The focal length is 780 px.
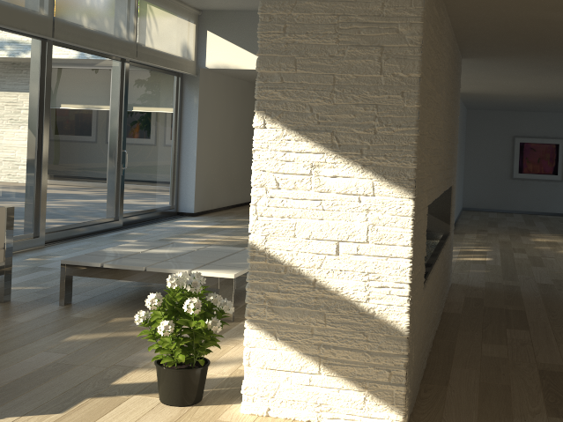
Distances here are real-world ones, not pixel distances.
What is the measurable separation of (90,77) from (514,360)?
20.1 ft

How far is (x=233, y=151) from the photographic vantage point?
13.2 meters

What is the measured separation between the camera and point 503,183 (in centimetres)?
1481

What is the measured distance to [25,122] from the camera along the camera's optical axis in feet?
24.9

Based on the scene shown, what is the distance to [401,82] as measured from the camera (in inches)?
123

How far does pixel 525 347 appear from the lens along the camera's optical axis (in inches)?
184

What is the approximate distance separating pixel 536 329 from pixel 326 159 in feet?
8.61

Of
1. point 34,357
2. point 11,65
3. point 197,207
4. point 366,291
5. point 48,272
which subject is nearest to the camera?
point 366,291

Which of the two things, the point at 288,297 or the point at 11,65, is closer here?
the point at 288,297

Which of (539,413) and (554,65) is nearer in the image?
(539,413)

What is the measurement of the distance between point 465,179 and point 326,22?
12.3 m

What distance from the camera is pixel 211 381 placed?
3.82 m

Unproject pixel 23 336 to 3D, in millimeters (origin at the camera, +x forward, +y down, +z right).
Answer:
(4523, 703, -1448)

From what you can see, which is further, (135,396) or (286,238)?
(135,396)

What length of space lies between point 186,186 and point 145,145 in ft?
4.07

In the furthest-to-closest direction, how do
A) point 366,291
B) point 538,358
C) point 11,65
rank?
point 11,65
point 538,358
point 366,291

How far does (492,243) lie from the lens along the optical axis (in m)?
9.81

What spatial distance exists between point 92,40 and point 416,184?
6.24 metres

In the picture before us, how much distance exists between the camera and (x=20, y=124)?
24.6ft

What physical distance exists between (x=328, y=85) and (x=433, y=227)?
3.35 metres

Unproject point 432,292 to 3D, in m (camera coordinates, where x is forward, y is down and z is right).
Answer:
(4.37, 0.46, 0.84)

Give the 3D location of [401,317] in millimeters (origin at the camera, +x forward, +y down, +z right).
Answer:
(3188, 431, 487)

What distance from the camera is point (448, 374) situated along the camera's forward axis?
4.06 meters
